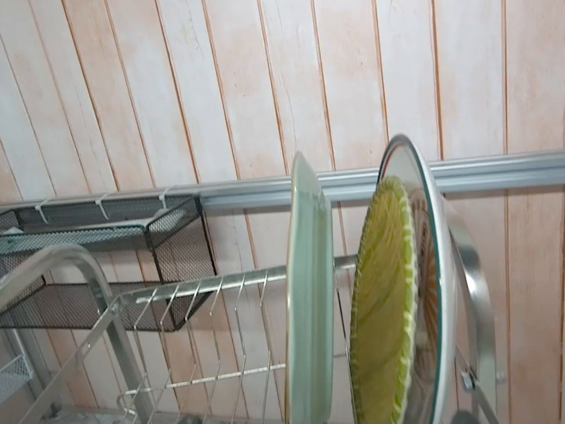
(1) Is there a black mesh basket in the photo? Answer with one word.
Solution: Yes
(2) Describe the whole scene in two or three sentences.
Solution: A metal dish rack holds a pale green dish, a yellow-green dish with a scalloped edge and a round plate, all standing upright. Behind them is a pinkish-white wall of vertical panels with a metal rail running across it. A black mesh basket hangs from the rail on the left.
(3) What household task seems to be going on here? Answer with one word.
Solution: Dishwashing
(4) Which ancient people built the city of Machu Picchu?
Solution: The Inca
(5) So which is further, pixel x=240, y=182 or the white-rimmed plate located at x=434, y=250?
Solution: pixel x=240, y=182
